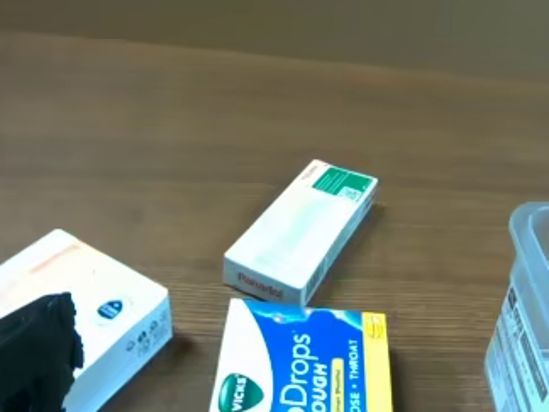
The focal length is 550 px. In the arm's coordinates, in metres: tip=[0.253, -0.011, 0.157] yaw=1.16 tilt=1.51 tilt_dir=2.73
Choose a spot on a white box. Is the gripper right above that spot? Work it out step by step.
White box: at (278, 261)
Going straight down, the gripper lands: below the picture
Gap right in the picture ≈ -0.017 m
Gap up in the picture ≈ 0.162 m
Picture right, in the arm's axes = (cos(yaw), sin(yaw)) = (cos(1.16), sin(1.16)) = (0.399, 0.917)
Picture up, in the arm's axes = (-sin(yaw), cos(yaw)) = (-0.917, 0.399)
Move = gap right * picture right + gap up * picture up = -0.017 * (0.399, 0.917) + 0.162 * (-0.917, 0.399) = (-0.155, 0.049) m
Target = tip + move = (0.253, -0.011) + (-0.155, 0.049) = (0.098, 0.038) m
Length of the move = sqrt((-0.155)^2 + 0.049^2) = 0.163 m
Lined up (within 0.02 m)? 0.163 >= 0.02, so no
